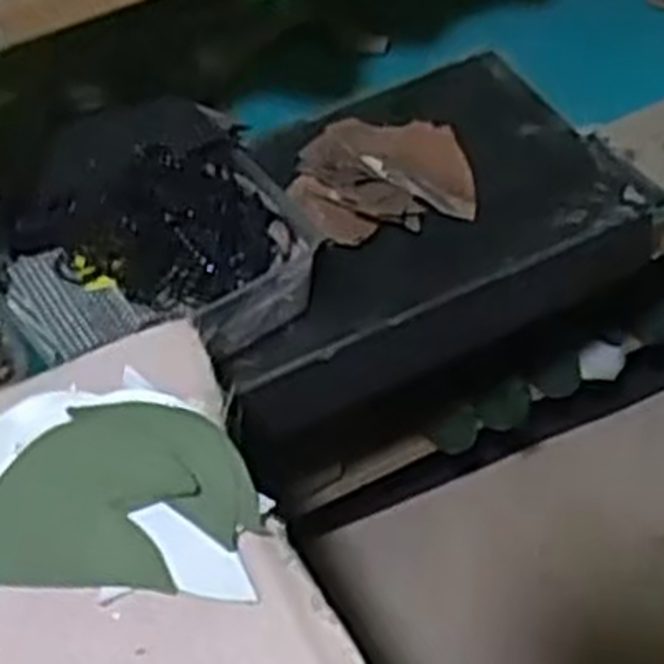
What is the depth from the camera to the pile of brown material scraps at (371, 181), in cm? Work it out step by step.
Opposite edges: (288, 188), (476, 188)
Real size parallel to the image plane ≈ 14.5 cm
Apparent size = 476 − 288 = 188 px
Focal length ≈ 1160 px
Depth = focal length × real size / apparent size = 1160 × 14.5 / 188 = 89.5 cm
